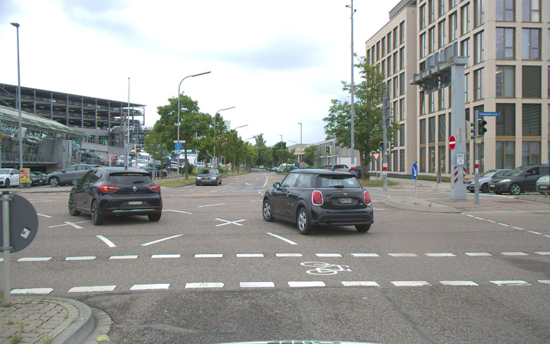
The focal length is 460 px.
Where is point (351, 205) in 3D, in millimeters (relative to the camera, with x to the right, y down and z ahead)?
(1563, 756, 10042)

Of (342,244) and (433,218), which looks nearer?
(342,244)

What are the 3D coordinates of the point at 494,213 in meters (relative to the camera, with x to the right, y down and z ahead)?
(6.99, 1.36, 15.01)

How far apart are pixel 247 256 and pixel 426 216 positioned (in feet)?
26.2

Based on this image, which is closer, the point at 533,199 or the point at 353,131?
the point at 533,199

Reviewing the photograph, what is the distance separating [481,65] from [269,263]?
44812 millimetres

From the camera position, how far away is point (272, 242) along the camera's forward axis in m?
9.16

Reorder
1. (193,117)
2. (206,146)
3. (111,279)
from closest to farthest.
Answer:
(111,279) < (193,117) < (206,146)

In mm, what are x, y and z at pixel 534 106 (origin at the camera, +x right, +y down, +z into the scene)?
(25127, -5875, 45473)

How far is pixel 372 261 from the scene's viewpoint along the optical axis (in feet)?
25.3

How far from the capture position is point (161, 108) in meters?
43.5

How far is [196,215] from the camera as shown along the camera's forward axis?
1378 centimetres

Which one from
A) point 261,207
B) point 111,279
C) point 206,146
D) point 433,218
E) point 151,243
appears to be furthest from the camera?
point 206,146

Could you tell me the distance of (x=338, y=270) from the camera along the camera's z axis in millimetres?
6905

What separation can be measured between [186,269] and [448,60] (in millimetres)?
17277

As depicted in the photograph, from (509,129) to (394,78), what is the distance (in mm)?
27670

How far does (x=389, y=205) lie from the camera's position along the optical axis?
56.4ft

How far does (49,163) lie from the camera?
213 ft

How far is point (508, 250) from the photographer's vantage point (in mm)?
8827

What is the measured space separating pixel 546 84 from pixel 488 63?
6.27 m

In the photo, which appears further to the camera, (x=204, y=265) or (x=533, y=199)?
(x=533, y=199)

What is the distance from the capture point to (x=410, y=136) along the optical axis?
6535cm

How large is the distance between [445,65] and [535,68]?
30.6 meters
